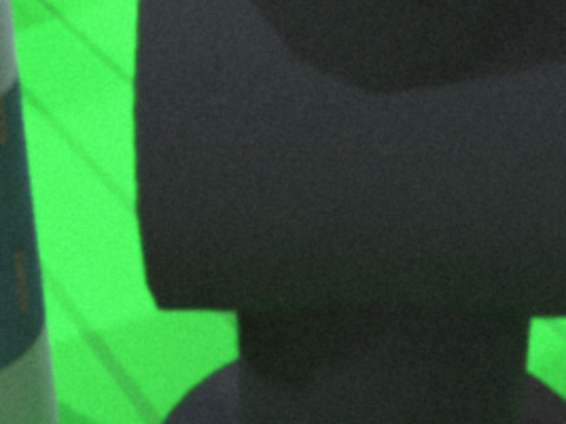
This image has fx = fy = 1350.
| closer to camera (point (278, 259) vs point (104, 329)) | point (278, 259) |
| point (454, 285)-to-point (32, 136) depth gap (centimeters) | 29.1 |
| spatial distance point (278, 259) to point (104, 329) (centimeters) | 19.2 |
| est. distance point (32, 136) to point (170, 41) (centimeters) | 31.7 |
